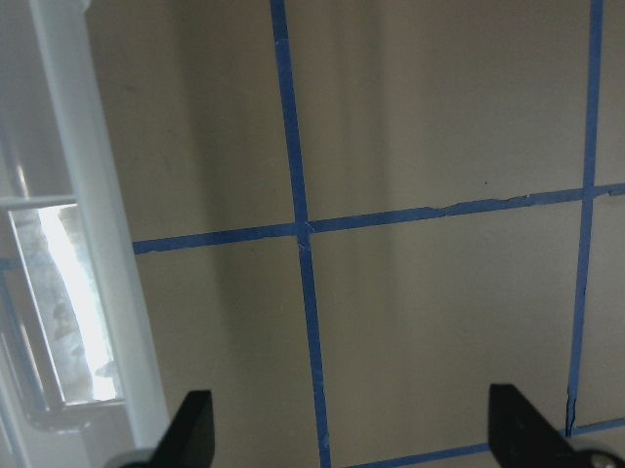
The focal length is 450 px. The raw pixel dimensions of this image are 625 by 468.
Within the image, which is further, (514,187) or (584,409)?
(584,409)

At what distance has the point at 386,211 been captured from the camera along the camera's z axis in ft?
1.169

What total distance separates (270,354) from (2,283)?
20.9cm

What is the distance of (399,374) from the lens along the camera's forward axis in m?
0.398

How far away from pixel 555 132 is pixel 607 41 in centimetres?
7.5

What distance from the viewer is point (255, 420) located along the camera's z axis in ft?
1.291

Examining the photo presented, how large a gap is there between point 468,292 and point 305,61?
22.8 cm

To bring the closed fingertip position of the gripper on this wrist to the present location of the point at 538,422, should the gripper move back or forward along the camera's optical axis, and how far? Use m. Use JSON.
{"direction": "back", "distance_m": 0.042}

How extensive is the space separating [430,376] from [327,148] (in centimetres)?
22.1

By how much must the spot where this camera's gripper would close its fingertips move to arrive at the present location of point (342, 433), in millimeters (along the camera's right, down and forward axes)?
(13, 122, 248)

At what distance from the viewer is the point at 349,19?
31.5 centimetres

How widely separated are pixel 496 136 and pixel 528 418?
0.899 ft

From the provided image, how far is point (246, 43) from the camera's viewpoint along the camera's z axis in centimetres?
31.2

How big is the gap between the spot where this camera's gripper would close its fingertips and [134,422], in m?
0.081

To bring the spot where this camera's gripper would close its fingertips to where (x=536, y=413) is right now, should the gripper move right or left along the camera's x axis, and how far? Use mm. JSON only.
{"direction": "right", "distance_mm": 49}

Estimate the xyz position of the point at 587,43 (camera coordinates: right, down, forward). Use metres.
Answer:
(0.205, -0.144, 0.339)

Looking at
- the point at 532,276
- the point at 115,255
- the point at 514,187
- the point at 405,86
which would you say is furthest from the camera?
the point at 532,276

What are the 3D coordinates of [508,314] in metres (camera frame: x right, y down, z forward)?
(0.168, 0.070, 0.394)

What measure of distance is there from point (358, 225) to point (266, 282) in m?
0.086

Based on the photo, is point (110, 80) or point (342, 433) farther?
point (342, 433)

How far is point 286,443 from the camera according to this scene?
404mm

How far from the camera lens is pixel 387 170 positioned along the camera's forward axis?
348 mm

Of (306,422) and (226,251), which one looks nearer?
(226,251)

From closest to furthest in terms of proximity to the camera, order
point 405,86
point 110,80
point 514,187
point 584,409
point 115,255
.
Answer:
point 115,255
point 110,80
point 405,86
point 514,187
point 584,409

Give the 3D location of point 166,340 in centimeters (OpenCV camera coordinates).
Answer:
(-11.8, 8.5, 36.3)

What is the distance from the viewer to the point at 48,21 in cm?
18.2

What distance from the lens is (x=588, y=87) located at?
1.144 ft
